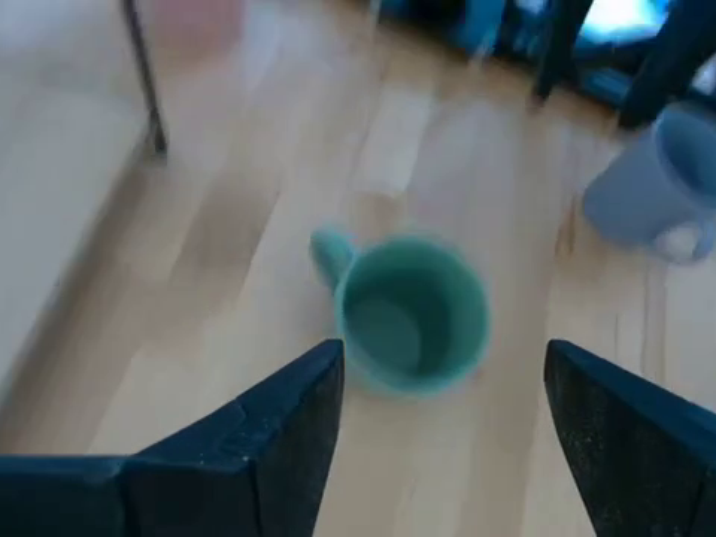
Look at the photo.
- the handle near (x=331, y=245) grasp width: 2.7 cm.
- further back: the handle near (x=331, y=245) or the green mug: The green mug.
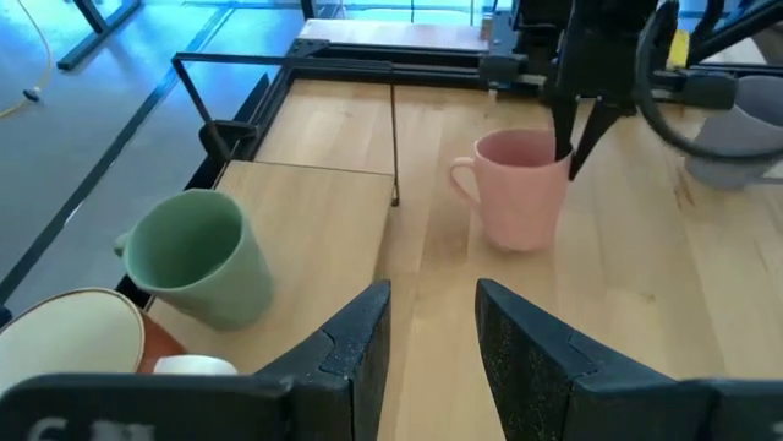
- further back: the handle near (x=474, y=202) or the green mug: The handle.
